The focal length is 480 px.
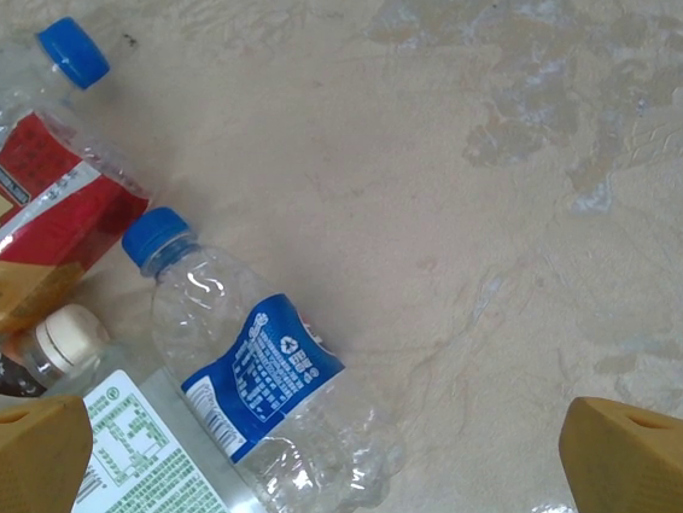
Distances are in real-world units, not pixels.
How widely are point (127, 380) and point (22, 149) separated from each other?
0.11 m

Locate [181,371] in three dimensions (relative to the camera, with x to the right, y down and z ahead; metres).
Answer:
(-0.072, 0.051, 0.210)

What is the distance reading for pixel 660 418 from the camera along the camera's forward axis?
0.08 metres

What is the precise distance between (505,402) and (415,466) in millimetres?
51

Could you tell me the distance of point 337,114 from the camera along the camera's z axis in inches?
9.69

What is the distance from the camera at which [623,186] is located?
0.768 ft

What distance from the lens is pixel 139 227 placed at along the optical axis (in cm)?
21.2

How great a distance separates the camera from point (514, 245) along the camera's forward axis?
23.4 centimetres

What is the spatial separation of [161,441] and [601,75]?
26.8 cm

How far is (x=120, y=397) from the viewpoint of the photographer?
193mm

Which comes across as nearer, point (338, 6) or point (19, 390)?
point (19, 390)

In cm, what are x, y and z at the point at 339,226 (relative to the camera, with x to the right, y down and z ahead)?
(-0.1, -1.5, 23.9)

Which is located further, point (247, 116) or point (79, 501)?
point (247, 116)

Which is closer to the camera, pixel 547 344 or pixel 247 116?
pixel 547 344

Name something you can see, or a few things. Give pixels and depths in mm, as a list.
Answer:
- blue label (264,384): 183 mm

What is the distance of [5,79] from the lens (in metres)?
0.21

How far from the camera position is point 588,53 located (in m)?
0.24

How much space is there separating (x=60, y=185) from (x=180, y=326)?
3.05 inches
